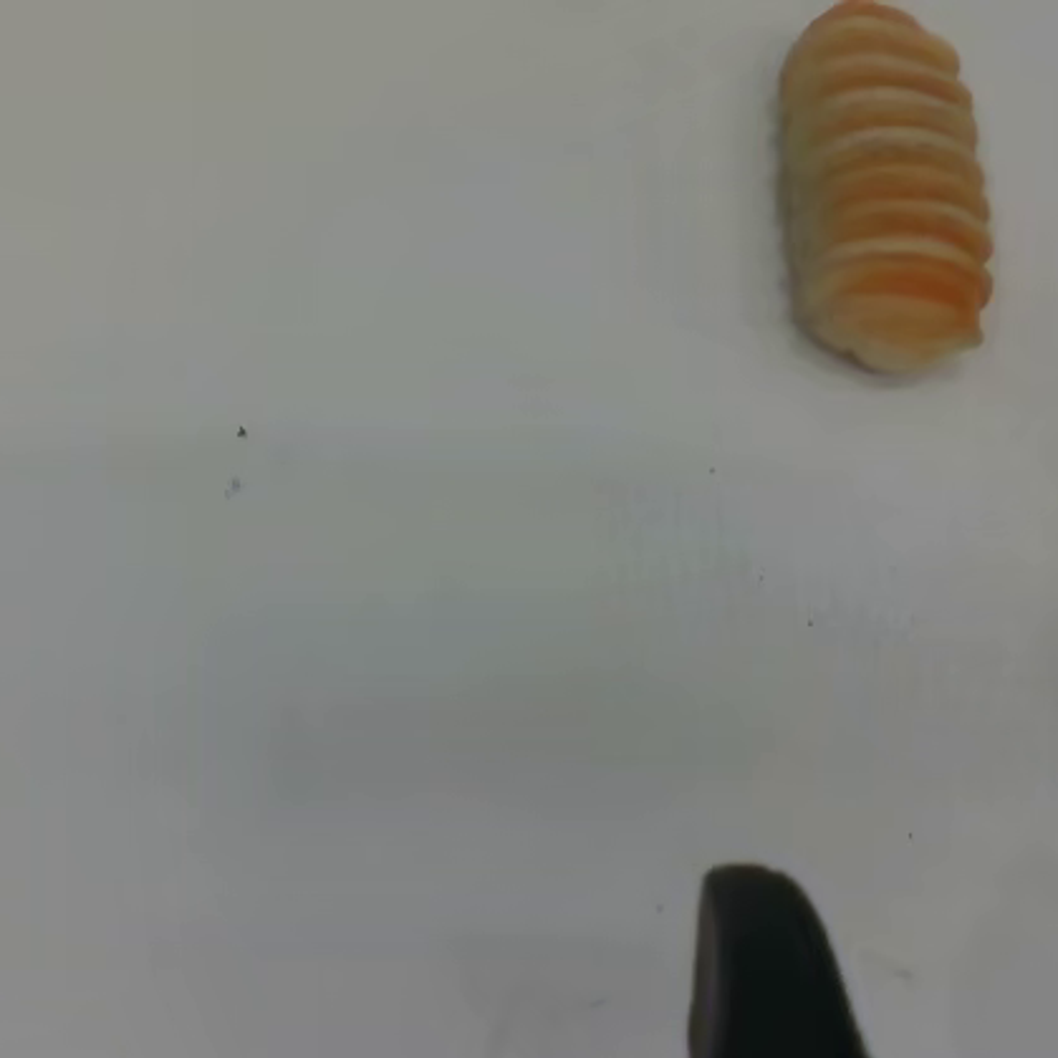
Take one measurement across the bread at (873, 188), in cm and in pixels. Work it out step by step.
True size ≈ 6.9 cm
Edges: (779, 202), (984, 172)
Apparent size = √((984 − 779)² + (202 − 172)²) = 207 px
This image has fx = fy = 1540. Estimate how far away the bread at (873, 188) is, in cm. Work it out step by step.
Distance from the camera = focal length × true size ÷ apparent size = 1540 × 6.9 ÷ 207 = 51.3 cm
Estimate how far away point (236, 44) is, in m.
0.59
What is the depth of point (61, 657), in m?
0.48
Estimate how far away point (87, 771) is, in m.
0.46
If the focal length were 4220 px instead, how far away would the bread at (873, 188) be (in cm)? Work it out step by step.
Distance from the camera = focal length × true size ÷ apparent size = 4220 × 6.9 ÷ 207 = 140.7 cm
